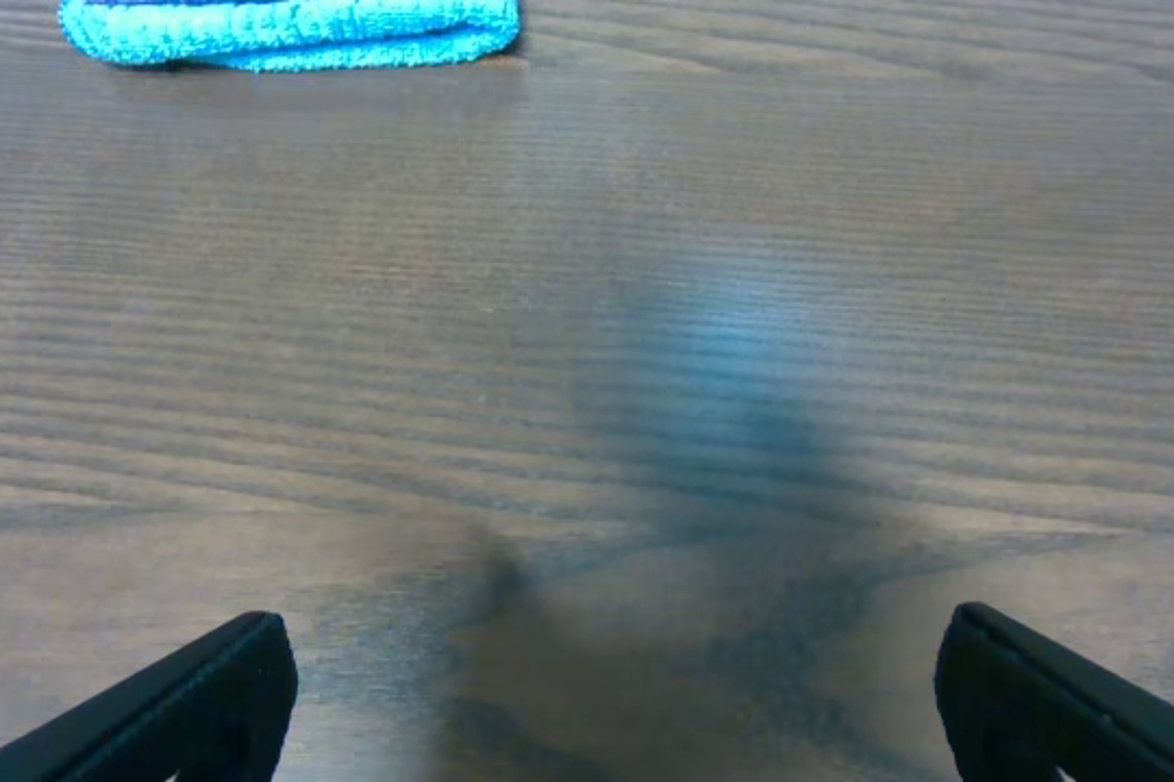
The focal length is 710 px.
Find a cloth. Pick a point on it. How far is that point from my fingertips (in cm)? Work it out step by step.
Where the fingertips would meet: at (595, 642), depth: about 9.5 cm
Cloth: at (253, 33), depth: about 25.1 cm
Ahead = object depth - fingertip depth = 25.1 - 9.5 = 15.6 cm
Right of the fingertips: about -12.5 cm
Down from the fingertips: about -16.3 cm
Total distance = sqrt(ahead^2 + right^2 + down^2) = sqrt(15.6^2 + (-12.5)^2 + (-16.3)^2) = 25.8 cm
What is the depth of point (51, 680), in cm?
16.5
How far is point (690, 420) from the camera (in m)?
0.199
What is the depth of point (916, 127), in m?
0.255
